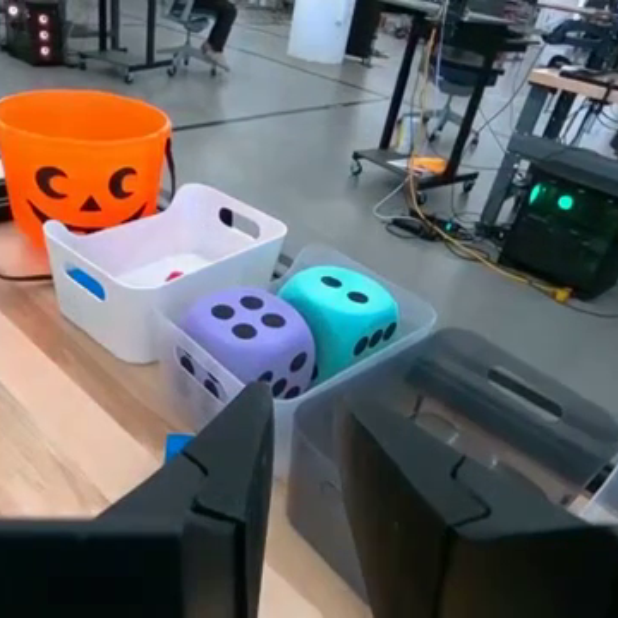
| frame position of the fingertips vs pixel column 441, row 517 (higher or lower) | higher |
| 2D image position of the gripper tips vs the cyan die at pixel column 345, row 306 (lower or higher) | lower |
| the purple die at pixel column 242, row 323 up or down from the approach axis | down |
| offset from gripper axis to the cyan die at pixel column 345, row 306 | right by 5.8 centimetres, down by 8.9 centimetres |
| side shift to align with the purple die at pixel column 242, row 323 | left by 1.9 centimetres |
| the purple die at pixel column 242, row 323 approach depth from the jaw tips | 26.6 centimetres |
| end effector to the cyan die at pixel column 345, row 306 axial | 30.5 centimetres |
